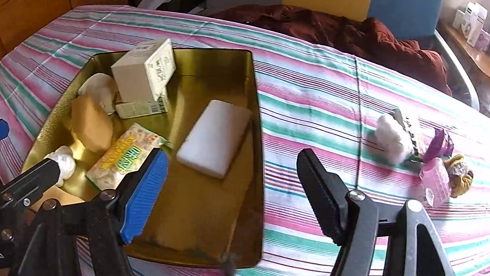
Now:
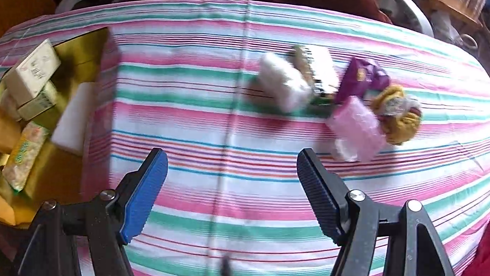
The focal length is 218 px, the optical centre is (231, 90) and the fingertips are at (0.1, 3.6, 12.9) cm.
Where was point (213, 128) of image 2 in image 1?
[346, 169]
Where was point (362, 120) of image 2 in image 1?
[441, 176]
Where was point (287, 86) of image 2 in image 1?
[400, 144]
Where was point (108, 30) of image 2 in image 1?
[250, 55]
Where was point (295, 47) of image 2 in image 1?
[396, 110]
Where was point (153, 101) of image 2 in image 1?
[294, 137]
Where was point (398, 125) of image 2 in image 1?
[460, 183]
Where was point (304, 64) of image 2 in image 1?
[404, 127]
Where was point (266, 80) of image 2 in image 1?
[382, 136]
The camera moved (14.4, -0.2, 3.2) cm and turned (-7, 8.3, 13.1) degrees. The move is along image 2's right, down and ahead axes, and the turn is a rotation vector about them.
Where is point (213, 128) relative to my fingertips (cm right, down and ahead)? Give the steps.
Match in image 1: (346, 169)
Lens distortion: too large to triangulate
Depth ≈ 23.2 cm
Right of the camera = (x - centre x) * depth / focal length = (213 - 231) * 23.2 / 218 = -1.9 cm
Down from the camera = (y - centre y) * depth / focal length = (128 - 90) * 23.2 / 218 = 4.0 cm
Offset = (right, down, depth) - fingertips = (-1.9, 4.0, 23.2) - (0.1, 3.6, 12.9) = (-2.0, 0.4, 10.3) cm
Would closing now pinch that exact spot? no
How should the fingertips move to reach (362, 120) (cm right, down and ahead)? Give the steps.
Match in image 1: (441, 176)
Lens distortion: too large to triangulate
Depth ≈ 18.4 cm
Right of the camera ≈ 12.8 cm
Down from the camera ≈ 2.9 cm
Offset = (right, down, depth) - fingertips = (12.8, 2.9, 18.4) - (0.1, 3.6, 12.9) = (12.7, -0.7, 5.5) cm
Would closing now pinch that exact spot? no
